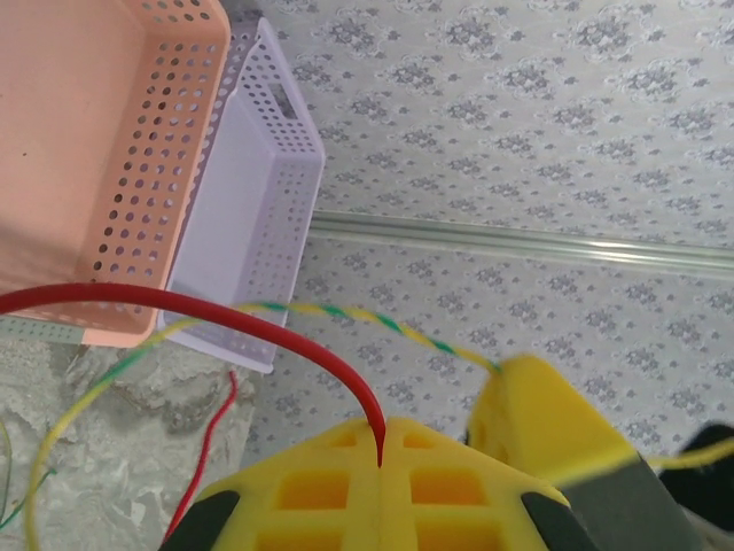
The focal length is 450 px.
Is the surface at 115,408 at a shallower depth than the surface at 279,77?
A) No B) Yes
B
Where along the depth axis is the surface at 508,31, counting from the camera?
A) 17.9 inches B) 28.2 inches
A
quick q: the surface at 208,495 farther from cam than the surface at 616,99?
A) No B) Yes
A
i need the depth for the surface at 231,180
A) 60.8 inches B) 22.8 inches C) 14.0 inches D) 37.3 inches
B
What depth would a depth sensor at the camera report for the surface at 28,518?
A) 7.5 inches B) 14.1 inches C) 49.5 inches D) 26.4 inches
B
